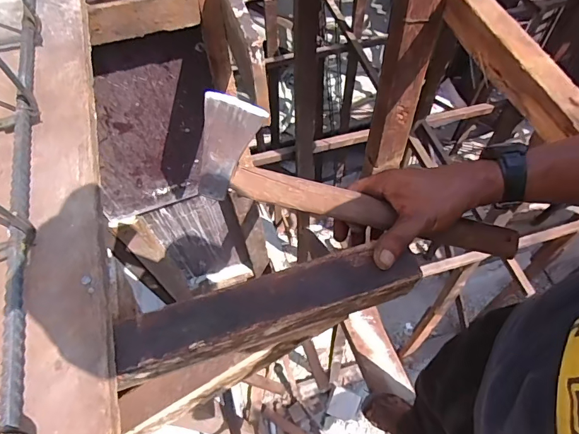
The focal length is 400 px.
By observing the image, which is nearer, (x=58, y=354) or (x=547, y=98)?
(x=58, y=354)

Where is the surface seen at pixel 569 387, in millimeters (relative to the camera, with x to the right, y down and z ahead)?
(226, 137, 323)

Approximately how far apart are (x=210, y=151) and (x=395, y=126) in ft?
1.701

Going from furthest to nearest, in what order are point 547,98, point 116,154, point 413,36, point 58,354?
point 116,154 → point 413,36 → point 547,98 → point 58,354

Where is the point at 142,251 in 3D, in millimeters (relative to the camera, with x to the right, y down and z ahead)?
(-439, 103, 1200)

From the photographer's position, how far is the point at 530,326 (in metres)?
0.429

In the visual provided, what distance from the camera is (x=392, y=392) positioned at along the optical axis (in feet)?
3.978

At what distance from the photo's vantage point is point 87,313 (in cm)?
33.0

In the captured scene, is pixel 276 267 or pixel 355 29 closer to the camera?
pixel 276 267

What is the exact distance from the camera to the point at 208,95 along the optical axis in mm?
391

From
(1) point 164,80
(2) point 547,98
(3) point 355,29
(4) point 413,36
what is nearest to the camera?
(2) point 547,98

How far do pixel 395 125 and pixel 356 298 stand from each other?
0.533 meters

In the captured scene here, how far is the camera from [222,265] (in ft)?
5.070

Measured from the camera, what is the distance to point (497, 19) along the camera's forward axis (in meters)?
0.523

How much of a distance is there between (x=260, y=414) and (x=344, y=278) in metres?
2.644

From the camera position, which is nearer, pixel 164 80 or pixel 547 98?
pixel 547 98

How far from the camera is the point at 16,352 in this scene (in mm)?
285

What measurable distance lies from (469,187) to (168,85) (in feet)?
2.080

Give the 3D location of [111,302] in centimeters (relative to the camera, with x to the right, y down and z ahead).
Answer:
(-16.2, 7.8, 36.6)

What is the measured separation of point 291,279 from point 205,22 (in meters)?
0.527

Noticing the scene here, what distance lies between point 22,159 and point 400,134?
67.5 centimetres

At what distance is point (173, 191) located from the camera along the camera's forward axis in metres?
1.057

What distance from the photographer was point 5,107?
1.475 feet
